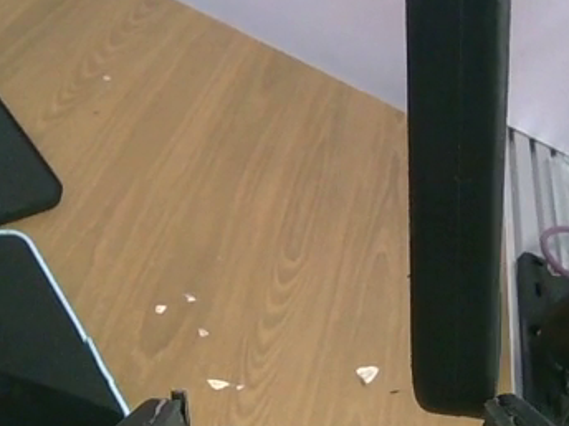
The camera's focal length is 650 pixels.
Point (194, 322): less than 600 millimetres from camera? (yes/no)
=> Yes.
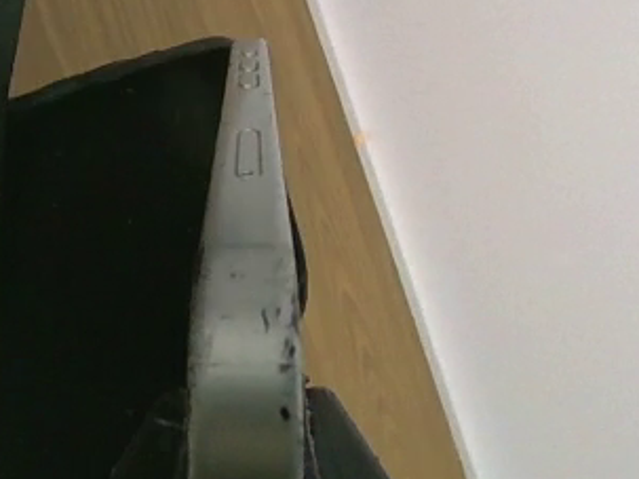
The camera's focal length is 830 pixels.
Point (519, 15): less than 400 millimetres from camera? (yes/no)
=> No.
